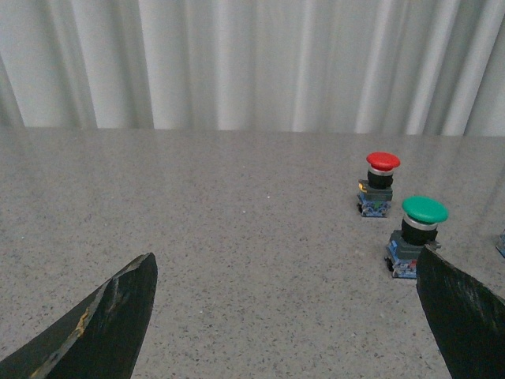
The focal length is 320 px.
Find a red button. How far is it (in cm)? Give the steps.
Position in the image: (383, 161)
Opposite edges: (368, 161), (399, 161)
Size in the image = 399 - 368 = 31 px
Actual size ≈ 3.6 cm
Depth = focal length · actual size / size in the image = 320 · 3.6 / 31 = 37.2 cm
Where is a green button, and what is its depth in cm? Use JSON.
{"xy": [424, 209], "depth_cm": 27.9}
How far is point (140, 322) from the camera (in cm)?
8.7
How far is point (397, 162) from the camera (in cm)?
36.1
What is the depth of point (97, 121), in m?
0.676
